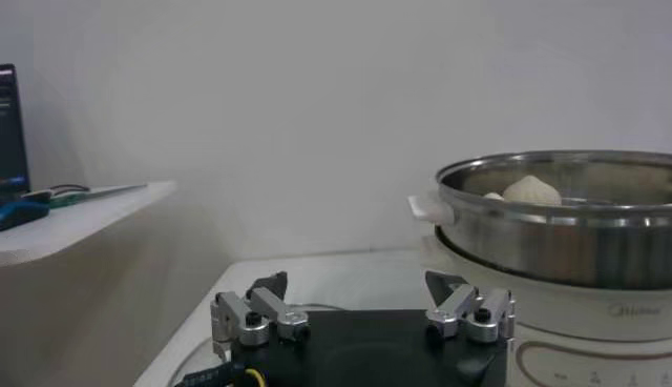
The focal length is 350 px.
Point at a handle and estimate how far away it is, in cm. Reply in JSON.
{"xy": [431, 209], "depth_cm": 39.5}
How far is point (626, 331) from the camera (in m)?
0.296
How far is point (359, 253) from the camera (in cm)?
76.4
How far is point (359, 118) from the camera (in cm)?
70.2
